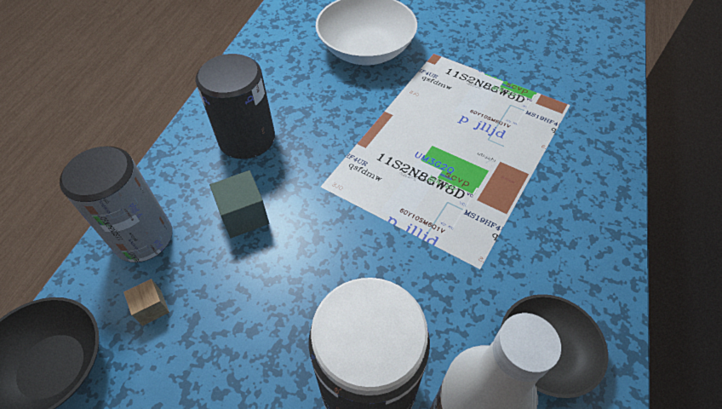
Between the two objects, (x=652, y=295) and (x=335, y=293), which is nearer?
(x=335, y=293)

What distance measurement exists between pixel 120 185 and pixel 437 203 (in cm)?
33.6

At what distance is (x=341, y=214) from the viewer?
56.7cm

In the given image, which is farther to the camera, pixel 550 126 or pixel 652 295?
pixel 652 295

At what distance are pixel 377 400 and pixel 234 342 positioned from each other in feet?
0.68

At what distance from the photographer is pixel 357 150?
0.62m

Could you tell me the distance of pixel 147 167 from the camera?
0.61 metres

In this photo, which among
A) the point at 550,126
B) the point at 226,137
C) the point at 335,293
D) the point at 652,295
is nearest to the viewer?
the point at 335,293

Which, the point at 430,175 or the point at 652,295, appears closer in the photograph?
the point at 430,175

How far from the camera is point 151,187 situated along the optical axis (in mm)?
592

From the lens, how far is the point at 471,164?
0.61 meters

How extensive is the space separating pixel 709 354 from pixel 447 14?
600 mm

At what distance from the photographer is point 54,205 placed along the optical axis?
1.40 meters

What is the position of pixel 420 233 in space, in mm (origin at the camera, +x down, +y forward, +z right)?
(32, 551, 67)

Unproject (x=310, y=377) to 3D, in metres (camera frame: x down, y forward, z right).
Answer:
(0.164, 0.460, -0.048)

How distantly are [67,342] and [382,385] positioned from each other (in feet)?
1.13

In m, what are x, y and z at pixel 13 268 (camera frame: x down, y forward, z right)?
(0.169, 1.278, -0.915)

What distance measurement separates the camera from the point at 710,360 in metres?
0.58

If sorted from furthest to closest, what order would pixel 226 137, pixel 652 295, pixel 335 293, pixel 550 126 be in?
pixel 652 295 > pixel 550 126 > pixel 226 137 > pixel 335 293

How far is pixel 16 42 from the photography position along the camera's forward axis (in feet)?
6.01

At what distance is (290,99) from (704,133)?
63.6 cm

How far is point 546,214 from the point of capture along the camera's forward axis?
565 millimetres

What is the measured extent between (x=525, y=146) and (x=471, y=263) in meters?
0.19
